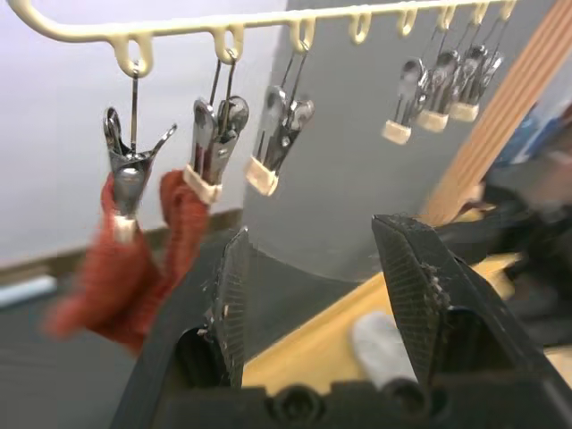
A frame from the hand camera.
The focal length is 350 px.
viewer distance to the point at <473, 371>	68 mm
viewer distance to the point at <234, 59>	139 mm
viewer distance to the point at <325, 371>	319 mm
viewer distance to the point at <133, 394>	62 mm
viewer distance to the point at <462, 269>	72 mm
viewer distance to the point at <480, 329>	64 mm
